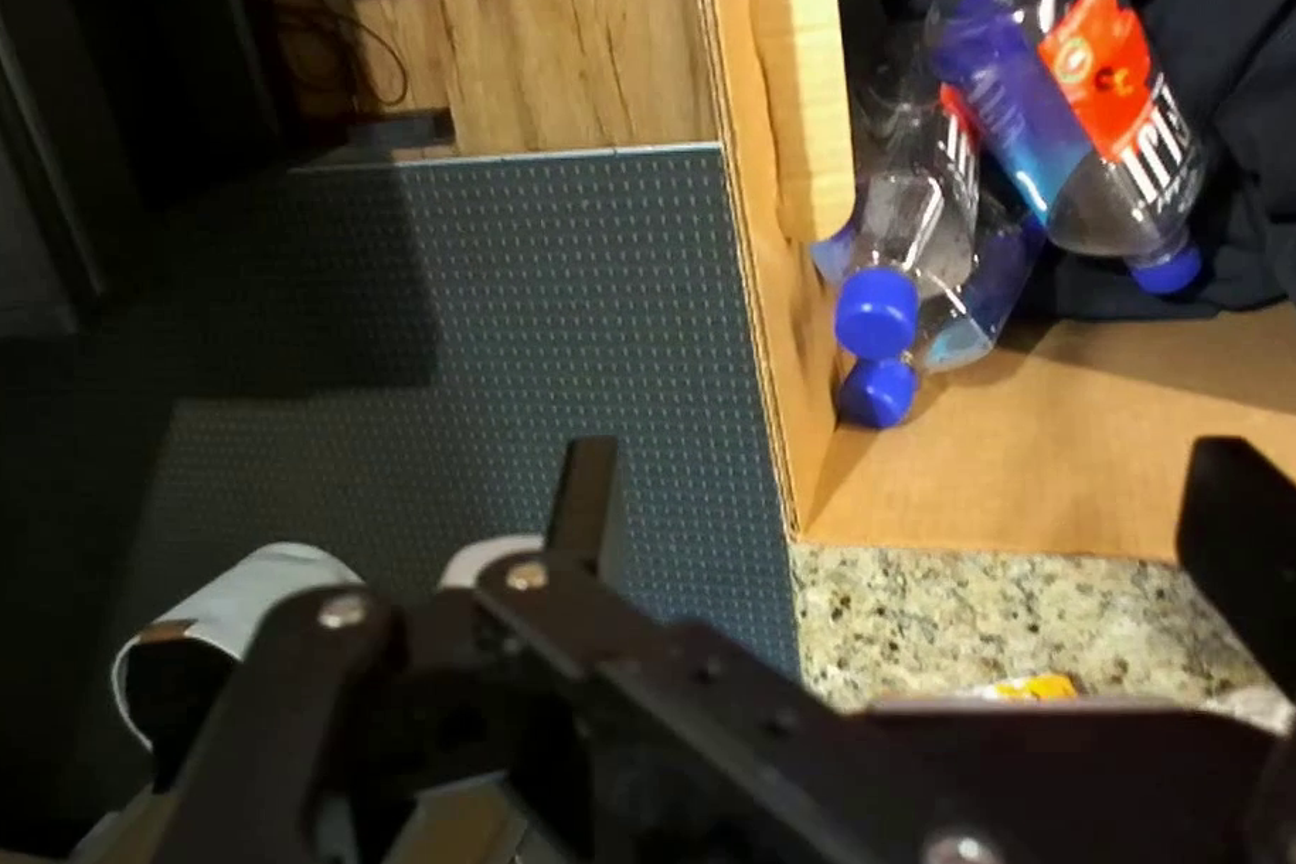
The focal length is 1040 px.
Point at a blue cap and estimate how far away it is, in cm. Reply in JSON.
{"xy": [874, 309], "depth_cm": 37.9}
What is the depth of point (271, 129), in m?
1.53
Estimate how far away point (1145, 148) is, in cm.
41.3
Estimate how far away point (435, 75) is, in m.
1.60
